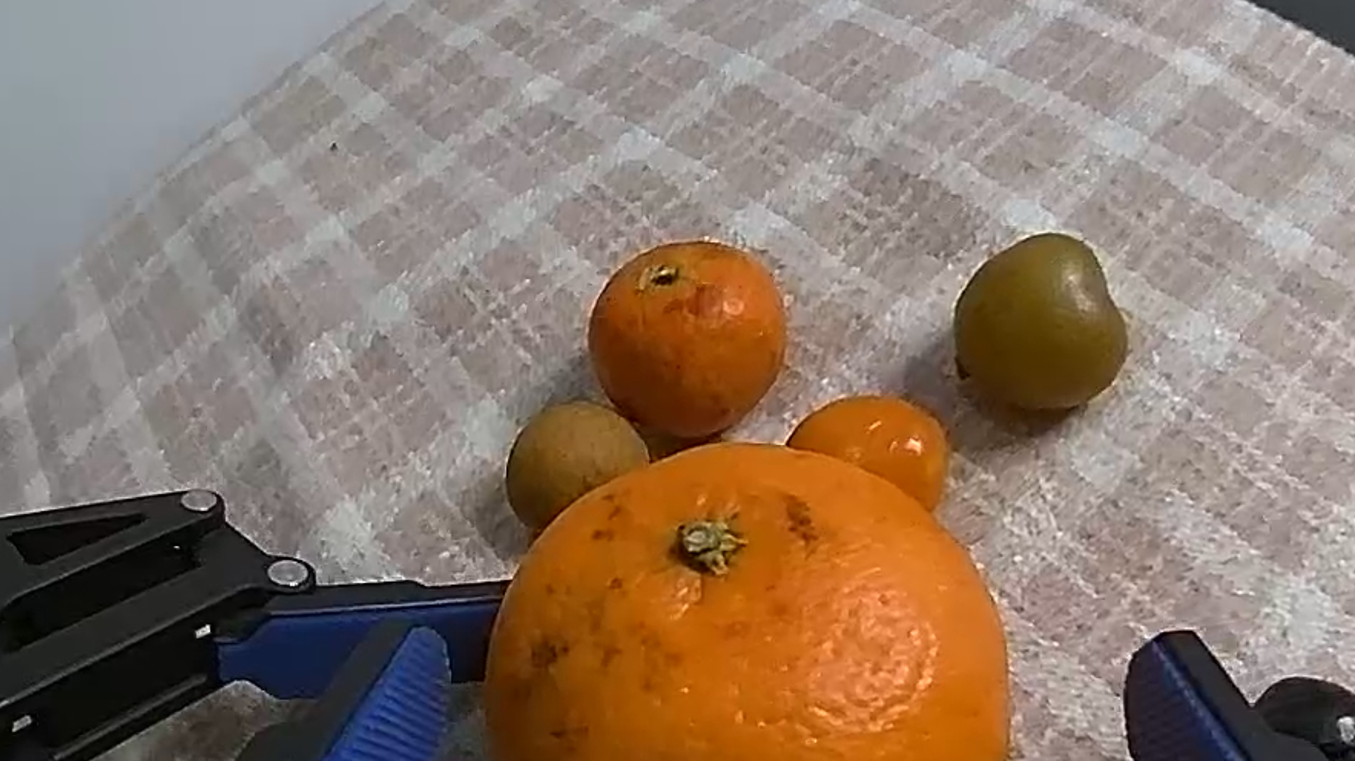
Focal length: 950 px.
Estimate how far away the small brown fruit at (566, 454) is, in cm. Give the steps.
Actual size ≈ 2.6 cm
Edges: (507, 492), (622, 419)
Apparent size = √((622 − 507)² + (492 − 419)²) = 136 px
Distance from the camera = focal length × actual size / apparent size = 950 × 2.6 / 136 = 18.2 cm
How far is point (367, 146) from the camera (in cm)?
26.7
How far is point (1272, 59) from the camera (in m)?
0.23
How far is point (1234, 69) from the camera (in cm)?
22.5
